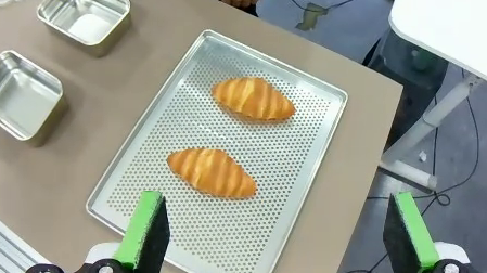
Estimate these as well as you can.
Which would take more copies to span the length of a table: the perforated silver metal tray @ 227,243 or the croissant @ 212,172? The croissant.
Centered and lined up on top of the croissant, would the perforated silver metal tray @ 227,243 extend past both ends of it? Yes.
